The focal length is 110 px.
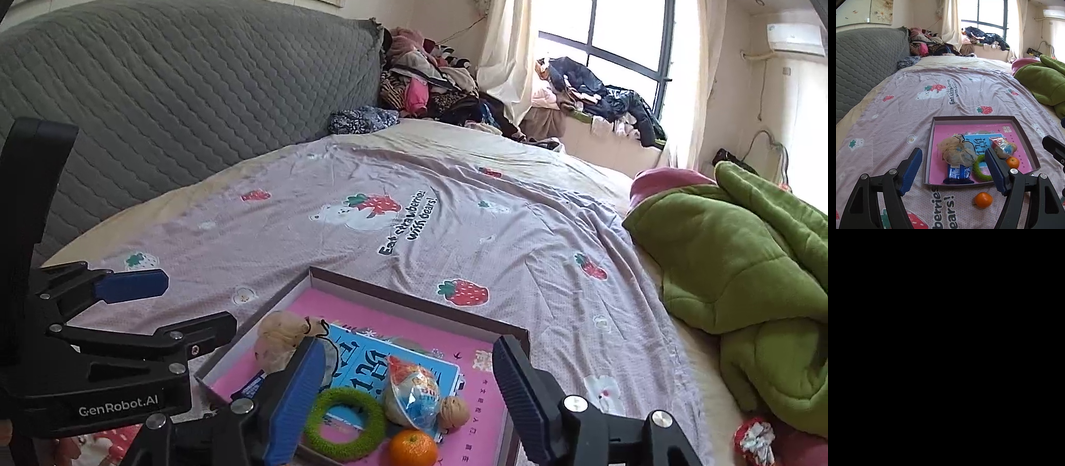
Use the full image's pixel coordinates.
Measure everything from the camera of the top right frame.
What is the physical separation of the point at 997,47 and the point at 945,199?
3.01 m

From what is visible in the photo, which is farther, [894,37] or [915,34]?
[915,34]

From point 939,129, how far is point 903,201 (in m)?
0.25

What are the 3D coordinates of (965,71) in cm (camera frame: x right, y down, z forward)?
(11.5, -33.6, 78.8)

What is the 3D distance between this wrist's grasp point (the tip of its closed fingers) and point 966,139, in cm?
19.9

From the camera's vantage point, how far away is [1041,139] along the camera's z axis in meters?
0.29

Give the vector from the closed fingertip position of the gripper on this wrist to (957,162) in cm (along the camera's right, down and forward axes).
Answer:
(1.0, 6.1, 9.2)

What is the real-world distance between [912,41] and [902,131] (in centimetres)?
176.0

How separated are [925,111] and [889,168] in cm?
25.4

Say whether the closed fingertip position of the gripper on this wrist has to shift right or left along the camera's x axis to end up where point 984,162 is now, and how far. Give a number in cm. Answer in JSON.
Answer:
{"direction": "right", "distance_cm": 8.3}

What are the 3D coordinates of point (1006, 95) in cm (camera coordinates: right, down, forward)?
(30.1, -10.5, 52.9)

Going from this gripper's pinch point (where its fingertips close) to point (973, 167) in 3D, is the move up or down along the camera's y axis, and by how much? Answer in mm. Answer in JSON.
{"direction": "down", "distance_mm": 81}

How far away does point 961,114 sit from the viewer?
1.377 feet

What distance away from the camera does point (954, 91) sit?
54.7 cm

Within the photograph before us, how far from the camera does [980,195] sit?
0.550ft

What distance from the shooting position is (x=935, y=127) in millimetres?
359

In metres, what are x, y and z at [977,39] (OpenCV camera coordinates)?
(0.657, -1.922, 2.214)

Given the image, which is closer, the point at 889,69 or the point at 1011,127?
the point at 1011,127

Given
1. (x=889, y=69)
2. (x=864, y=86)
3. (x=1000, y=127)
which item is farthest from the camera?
(x=889, y=69)

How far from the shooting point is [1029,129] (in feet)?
1.12

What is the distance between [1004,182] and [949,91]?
0.52 meters

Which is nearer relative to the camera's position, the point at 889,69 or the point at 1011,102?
the point at 1011,102

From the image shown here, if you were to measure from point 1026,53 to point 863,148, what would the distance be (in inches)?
136.55

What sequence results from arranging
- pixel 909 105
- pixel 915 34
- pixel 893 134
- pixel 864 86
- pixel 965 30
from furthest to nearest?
pixel 965 30 → pixel 915 34 → pixel 864 86 → pixel 909 105 → pixel 893 134

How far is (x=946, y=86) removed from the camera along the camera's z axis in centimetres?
59.0

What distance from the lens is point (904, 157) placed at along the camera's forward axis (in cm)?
26.1

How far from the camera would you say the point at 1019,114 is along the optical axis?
41.6 cm
